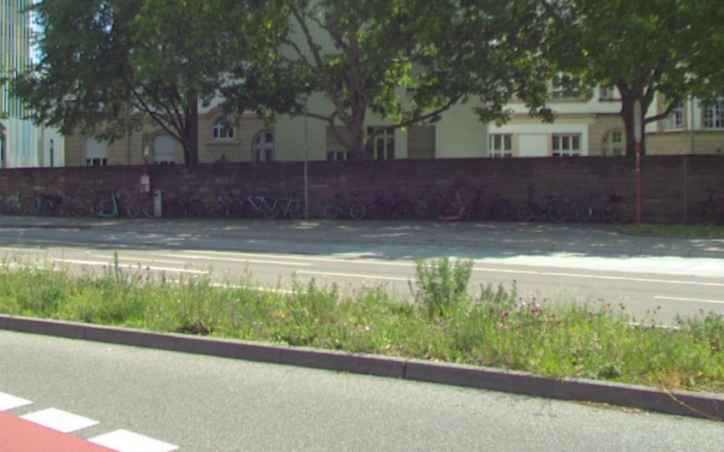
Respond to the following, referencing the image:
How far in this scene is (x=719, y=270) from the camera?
16796 millimetres

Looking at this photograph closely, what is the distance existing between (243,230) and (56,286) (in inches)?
706

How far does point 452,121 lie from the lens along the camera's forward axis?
4252 cm

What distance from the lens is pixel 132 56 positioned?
31415 millimetres

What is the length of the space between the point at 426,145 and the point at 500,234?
18.6 metres

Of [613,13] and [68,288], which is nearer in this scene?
[68,288]

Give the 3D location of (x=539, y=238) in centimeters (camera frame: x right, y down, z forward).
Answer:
(458, 27, 2318)

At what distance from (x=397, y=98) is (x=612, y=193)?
15.4 metres

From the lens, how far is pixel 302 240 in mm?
25211

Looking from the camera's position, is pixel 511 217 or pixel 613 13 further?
pixel 511 217

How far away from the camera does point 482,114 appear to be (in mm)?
37533

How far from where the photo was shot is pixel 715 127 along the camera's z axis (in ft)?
181

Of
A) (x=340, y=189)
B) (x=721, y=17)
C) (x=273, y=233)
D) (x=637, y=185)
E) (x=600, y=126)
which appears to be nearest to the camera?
(x=721, y=17)

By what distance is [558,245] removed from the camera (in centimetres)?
2071

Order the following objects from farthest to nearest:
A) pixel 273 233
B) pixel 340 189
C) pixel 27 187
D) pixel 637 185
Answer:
pixel 27 187, pixel 340 189, pixel 637 185, pixel 273 233

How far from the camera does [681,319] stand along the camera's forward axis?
8959 mm

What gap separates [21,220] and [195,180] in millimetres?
9453

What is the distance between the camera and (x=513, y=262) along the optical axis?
1883cm

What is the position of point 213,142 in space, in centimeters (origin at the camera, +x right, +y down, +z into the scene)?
(-990, -536, 5592)

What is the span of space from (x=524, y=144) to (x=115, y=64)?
3400cm

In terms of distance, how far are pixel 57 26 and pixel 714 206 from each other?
23.8 m

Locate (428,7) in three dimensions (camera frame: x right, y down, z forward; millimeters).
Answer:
(1915, -6213, 24888)

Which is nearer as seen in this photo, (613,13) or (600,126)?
(613,13)
